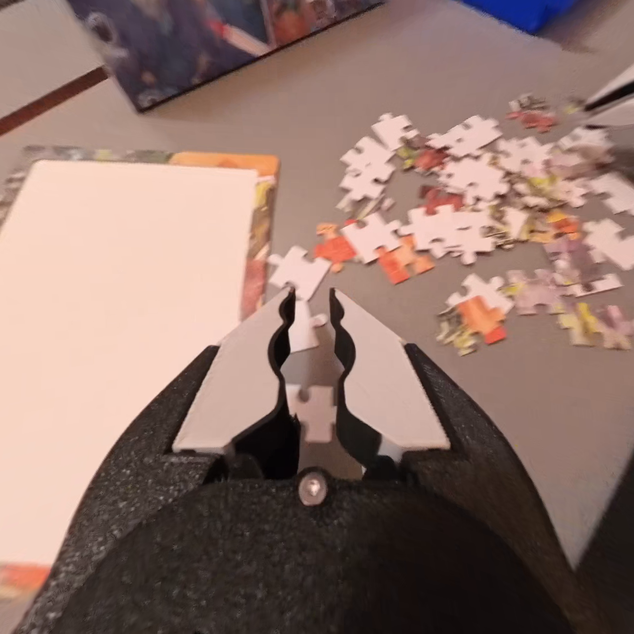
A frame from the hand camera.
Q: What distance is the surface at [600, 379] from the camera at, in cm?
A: about 16.7 cm
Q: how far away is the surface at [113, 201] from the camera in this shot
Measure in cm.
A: about 20.9 cm
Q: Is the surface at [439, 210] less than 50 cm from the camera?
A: yep
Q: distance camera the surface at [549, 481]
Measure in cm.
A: about 14.9 cm
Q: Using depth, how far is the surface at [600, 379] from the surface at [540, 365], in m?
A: about 0.037 m
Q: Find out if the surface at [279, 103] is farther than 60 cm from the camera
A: nope
